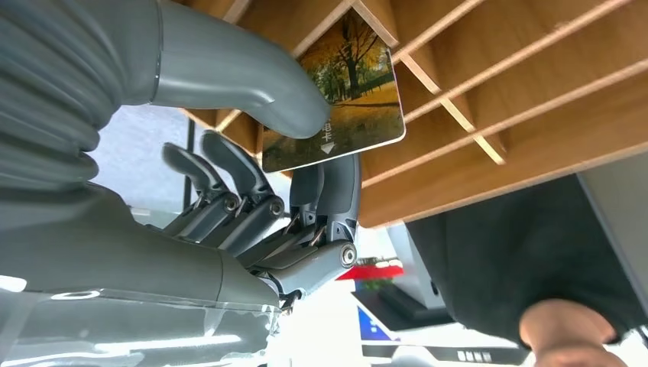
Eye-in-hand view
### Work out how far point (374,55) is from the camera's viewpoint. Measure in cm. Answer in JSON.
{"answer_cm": 11.1}

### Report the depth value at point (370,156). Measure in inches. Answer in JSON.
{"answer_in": 6.8}

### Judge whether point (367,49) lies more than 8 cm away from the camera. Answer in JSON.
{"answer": true}

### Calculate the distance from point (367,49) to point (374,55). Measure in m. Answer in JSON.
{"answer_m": 0.004}

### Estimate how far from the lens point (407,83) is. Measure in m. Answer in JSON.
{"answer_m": 0.134}

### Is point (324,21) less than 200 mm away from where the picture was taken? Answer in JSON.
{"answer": true}

